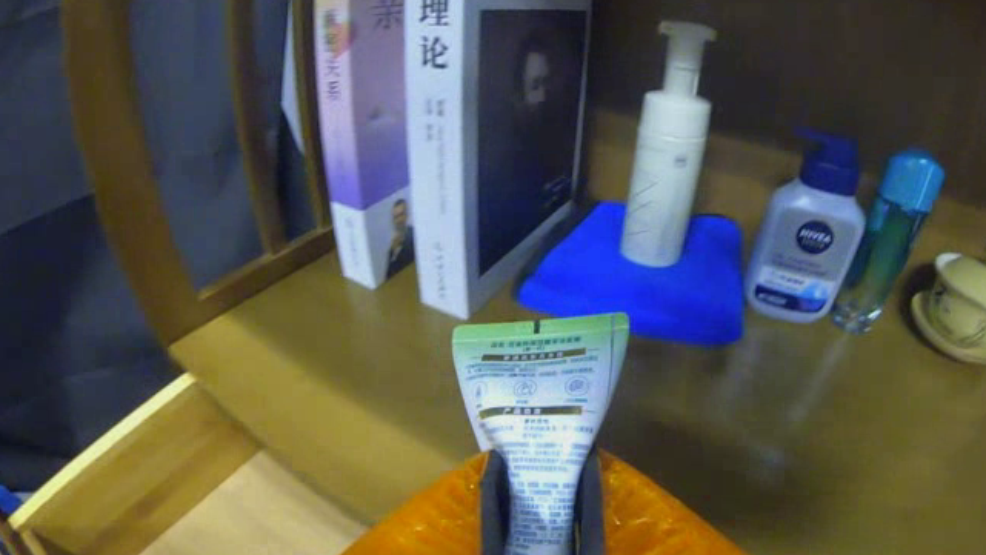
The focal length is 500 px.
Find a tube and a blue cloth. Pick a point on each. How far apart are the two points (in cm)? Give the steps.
Tube: pixel (534, 365), depth ≈ 14.1 cm
Blue cloth: pixel (679, 300), depth ≈ 28.7 cm
Gap in the image plane ≈ 7.9 cm
Depth gap = 28.7 - 14.1 = 14.6 cm
Distance = sqrt(gap in the image plane^2 + depth gap^2) = sqrt(7.9^2 + 14.6^2) = 16.6 cm
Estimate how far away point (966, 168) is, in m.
0.28
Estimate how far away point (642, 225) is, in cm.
31.8
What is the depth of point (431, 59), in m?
0.22
